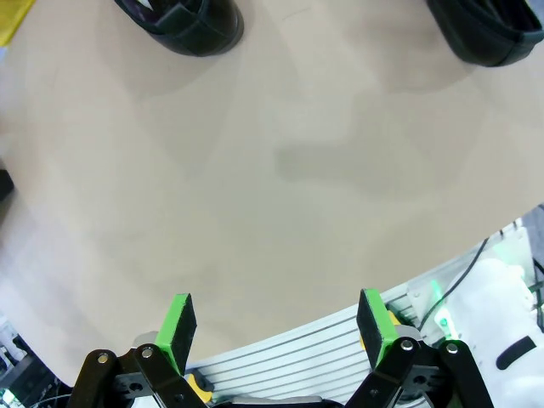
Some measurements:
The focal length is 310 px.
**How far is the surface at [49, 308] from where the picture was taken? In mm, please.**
494 mm

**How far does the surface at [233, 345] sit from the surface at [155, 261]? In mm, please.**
164 mm

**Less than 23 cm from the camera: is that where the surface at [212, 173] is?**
no

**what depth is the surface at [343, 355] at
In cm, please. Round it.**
56 cm

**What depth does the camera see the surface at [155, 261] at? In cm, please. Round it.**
38 cm

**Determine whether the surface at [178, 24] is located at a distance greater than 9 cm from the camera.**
yes

